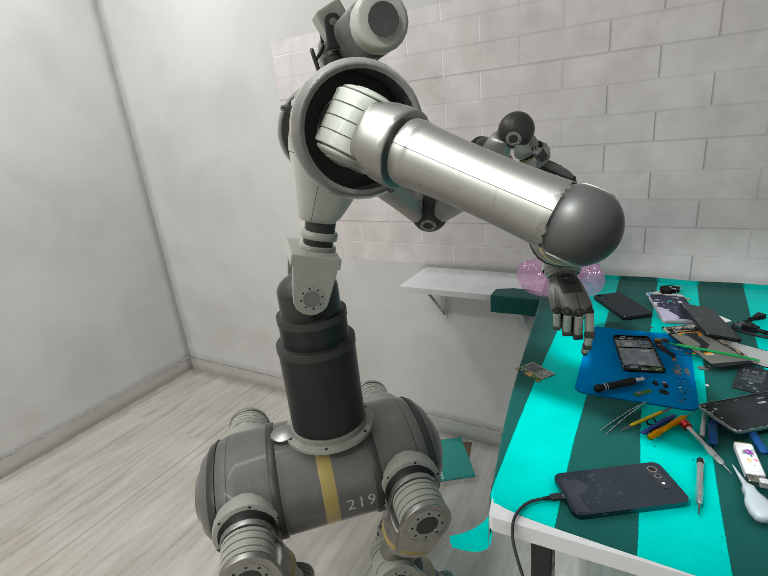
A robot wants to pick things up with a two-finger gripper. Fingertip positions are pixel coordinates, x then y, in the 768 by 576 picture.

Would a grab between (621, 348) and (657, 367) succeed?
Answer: No

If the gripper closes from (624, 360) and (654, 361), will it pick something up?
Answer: No

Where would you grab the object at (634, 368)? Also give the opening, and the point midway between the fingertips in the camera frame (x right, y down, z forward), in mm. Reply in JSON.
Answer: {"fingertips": [[615, 359], [665, 362]], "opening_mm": 88, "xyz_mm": [507, 145, 940]}

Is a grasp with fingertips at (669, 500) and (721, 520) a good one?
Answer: No

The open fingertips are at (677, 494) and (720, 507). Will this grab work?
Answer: No

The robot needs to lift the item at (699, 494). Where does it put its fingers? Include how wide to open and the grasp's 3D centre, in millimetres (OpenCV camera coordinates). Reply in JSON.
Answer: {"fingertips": [[686, 482], [710, 488]], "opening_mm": 26, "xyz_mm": [421, 264, 636]}

